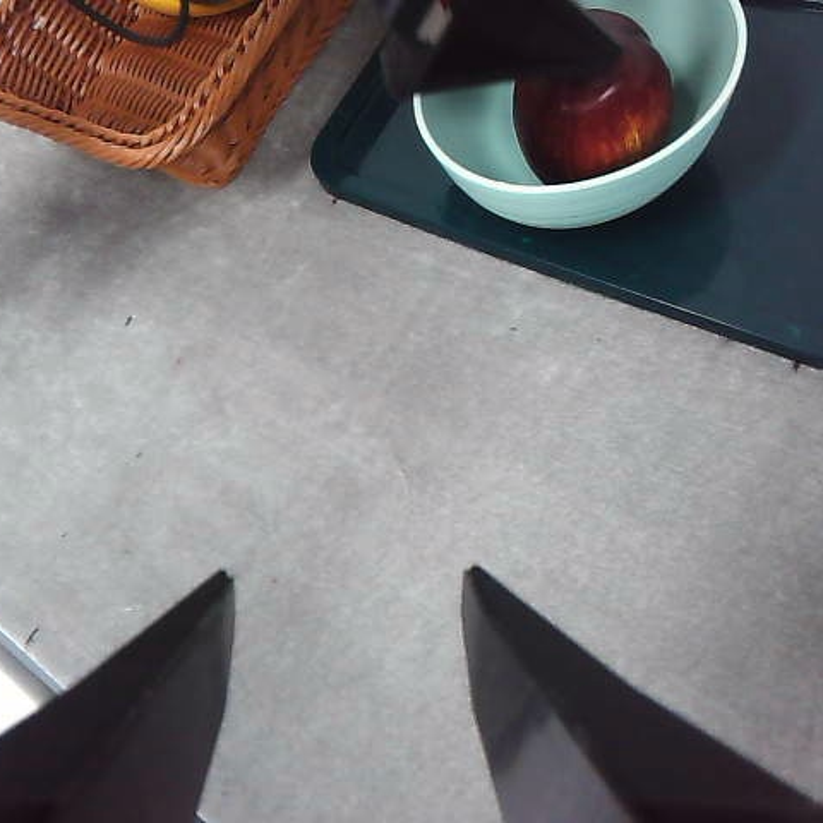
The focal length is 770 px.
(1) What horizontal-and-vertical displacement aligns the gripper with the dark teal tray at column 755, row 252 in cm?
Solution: 15.7 cm right, 2.0 cm up
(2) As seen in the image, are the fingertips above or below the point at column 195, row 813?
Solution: Above
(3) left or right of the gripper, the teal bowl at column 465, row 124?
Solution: Right
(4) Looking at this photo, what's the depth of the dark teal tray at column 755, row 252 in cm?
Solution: 29.8 cm
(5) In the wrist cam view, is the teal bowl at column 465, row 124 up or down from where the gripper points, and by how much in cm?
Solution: 6.6 cm up
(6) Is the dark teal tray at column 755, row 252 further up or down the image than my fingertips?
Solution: Up
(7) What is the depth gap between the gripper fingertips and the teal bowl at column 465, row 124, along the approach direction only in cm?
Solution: 24.9 cm
